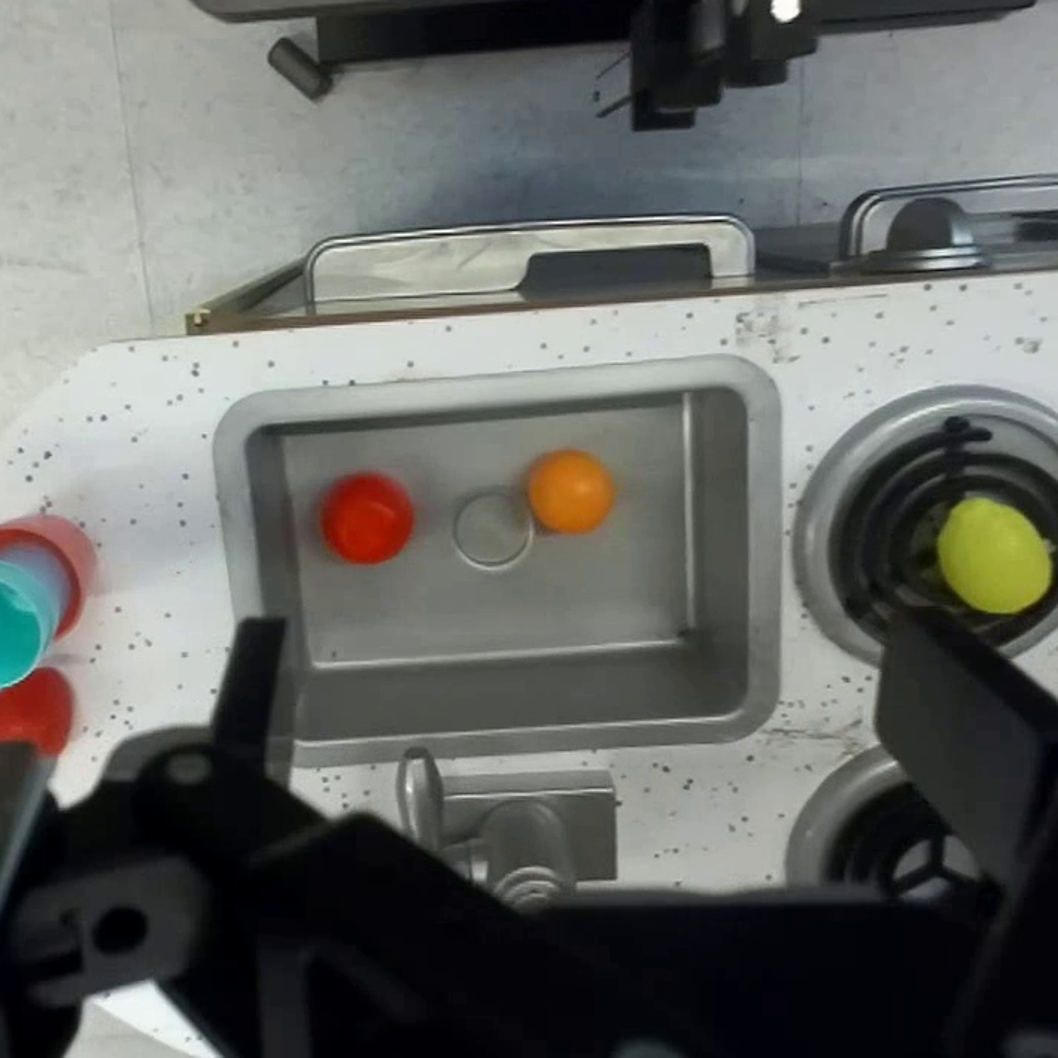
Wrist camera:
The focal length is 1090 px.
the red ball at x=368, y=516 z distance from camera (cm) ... 53
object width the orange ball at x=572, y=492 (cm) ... 4
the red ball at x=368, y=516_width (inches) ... 2
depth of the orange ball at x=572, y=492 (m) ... 0.53
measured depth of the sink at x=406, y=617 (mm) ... 578
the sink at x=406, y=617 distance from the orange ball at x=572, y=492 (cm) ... 11
